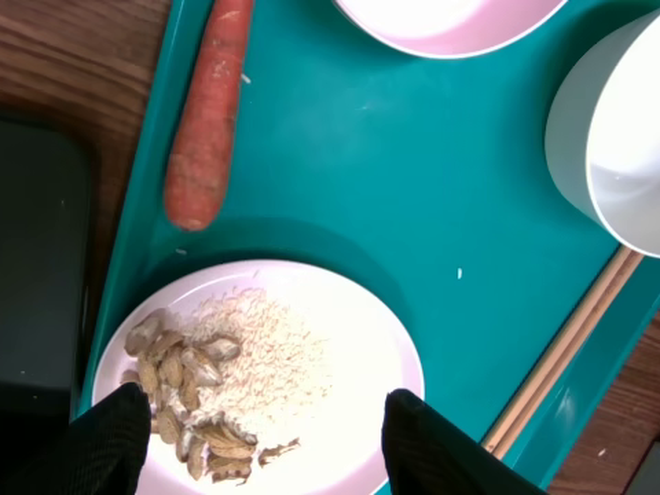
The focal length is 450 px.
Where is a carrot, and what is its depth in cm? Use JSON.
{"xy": [198, 173], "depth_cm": 20.0}
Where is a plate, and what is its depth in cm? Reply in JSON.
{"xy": [336, 465], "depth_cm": 28.4}
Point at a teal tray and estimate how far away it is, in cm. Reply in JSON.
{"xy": [393, 191], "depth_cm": 23.7}
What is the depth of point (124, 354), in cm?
24.4
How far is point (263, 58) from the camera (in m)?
0.212
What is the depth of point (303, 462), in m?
0.284
